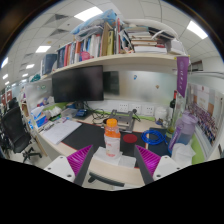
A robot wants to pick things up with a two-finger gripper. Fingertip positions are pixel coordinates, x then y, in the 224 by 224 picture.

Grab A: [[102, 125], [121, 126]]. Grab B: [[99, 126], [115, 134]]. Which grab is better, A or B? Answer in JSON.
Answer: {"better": "A", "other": "slips"}

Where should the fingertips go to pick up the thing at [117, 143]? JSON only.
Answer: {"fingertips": [[100, 129], [122, 125]]}

